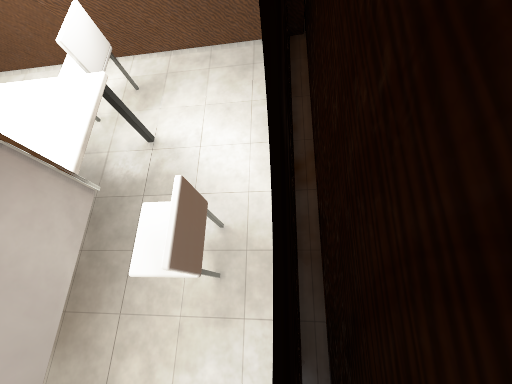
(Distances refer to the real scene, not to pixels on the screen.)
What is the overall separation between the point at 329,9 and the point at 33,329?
177.9 cm

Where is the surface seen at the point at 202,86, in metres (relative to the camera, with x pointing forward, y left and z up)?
(2.498, 0.524, 1.033)

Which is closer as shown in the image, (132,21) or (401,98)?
(401,98)

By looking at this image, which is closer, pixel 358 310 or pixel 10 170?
pixel 358 310

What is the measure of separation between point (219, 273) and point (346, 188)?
1.22 metres

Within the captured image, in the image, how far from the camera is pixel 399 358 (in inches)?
18.25

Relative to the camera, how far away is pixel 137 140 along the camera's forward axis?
2.37 metres

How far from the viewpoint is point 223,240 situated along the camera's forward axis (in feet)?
6.22

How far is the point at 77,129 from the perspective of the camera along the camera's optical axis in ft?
4.97

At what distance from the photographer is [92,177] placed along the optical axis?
2294 millimetres

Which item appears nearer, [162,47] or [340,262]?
[340,262]

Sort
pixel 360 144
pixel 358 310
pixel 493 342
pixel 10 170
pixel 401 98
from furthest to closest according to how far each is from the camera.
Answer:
1. pixel 10 170
2. pixel 358 310
3. pixel 360 144
4. pixel 401 98
5. pixel 493 342

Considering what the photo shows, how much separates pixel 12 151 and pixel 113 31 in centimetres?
224.6

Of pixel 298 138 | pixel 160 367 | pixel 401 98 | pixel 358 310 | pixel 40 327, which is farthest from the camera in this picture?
pixel 298 138

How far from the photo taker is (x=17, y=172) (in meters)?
0.95

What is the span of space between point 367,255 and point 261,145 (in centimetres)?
161.7

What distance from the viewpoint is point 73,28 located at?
1.80m

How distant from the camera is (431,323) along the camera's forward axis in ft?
1.14

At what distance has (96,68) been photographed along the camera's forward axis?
2005 mm

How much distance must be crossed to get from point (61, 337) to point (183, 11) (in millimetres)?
2852

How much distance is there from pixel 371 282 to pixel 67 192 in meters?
1.28

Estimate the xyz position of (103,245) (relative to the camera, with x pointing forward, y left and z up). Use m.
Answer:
(2.031, 1.214, -0.426)

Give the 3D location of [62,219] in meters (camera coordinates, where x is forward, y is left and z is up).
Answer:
(1.133, 0.859, -0.122)
